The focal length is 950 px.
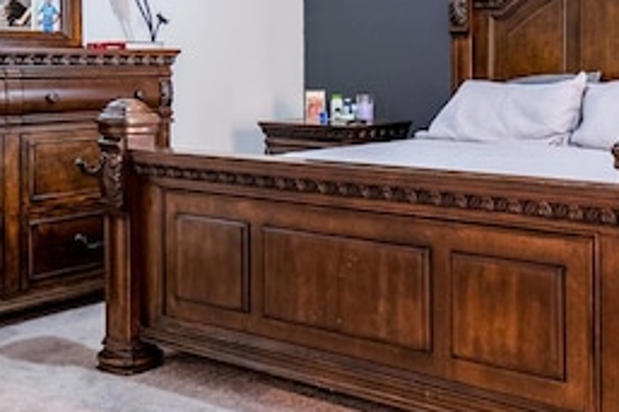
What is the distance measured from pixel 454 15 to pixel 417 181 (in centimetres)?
246

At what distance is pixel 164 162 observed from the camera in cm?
301

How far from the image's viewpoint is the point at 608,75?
13.4 ft

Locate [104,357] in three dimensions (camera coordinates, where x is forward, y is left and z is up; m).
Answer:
(3.19, 0.65, -0.49)

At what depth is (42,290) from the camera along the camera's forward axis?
3.85 meters

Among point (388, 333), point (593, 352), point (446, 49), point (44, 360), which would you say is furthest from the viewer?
point (446, 49)

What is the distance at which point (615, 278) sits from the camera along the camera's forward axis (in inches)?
79.7

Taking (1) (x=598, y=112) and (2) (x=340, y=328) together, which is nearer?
(2) (x=340, y=328)

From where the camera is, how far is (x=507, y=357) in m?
2.24

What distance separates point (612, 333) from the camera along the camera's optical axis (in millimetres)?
2036

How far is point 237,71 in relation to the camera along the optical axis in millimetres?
5144

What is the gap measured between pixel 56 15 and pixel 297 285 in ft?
7.07

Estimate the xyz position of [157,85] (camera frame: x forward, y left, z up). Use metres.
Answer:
(4.21, 0.65, 0.53)

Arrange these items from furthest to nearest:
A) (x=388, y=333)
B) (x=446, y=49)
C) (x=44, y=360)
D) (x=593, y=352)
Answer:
(x=446, y=49)
(x=44, y=360)
(x=388, y=333)
(x=593, y=352)

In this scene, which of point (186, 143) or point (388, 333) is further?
point (186, 143)

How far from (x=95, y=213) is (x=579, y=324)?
2430 mm

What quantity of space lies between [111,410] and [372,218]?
3.16ft

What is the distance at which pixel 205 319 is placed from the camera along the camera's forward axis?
2.97 m

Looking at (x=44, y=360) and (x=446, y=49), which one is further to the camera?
(x=446, y=49)

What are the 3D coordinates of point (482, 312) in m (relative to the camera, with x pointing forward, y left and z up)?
(2.27, -0.42, -0.25)

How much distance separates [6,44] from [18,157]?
0.56 m

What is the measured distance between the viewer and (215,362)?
3145 millimetres

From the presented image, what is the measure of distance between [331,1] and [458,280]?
334 centimetres
